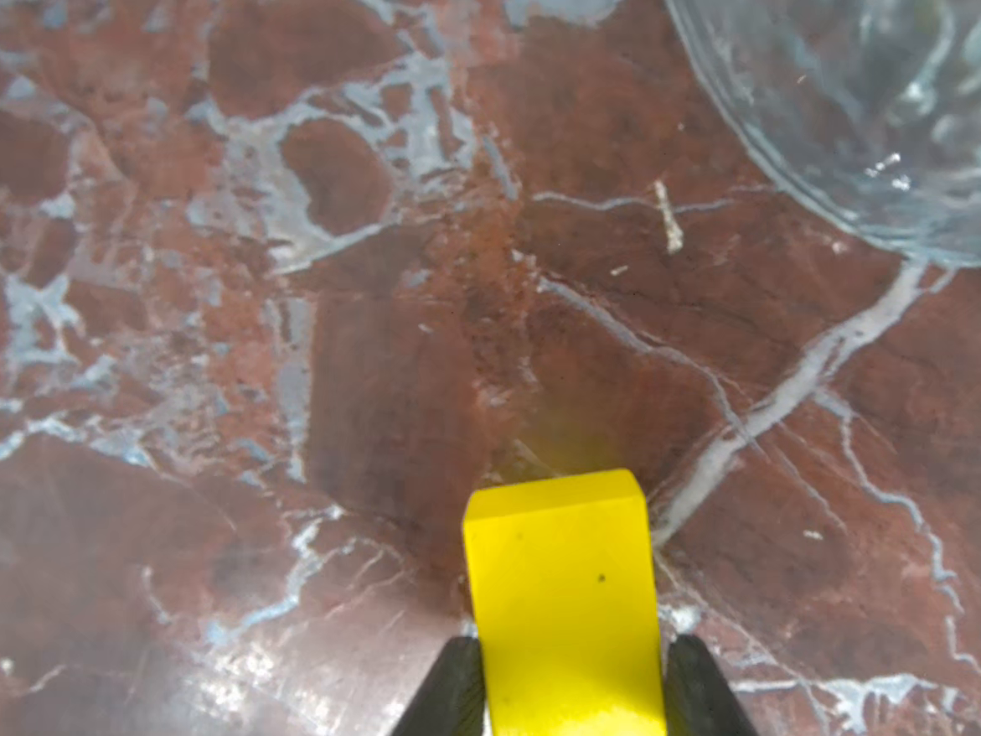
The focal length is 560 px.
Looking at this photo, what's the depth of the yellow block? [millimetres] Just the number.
90
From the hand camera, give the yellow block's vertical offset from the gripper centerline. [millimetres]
up 21
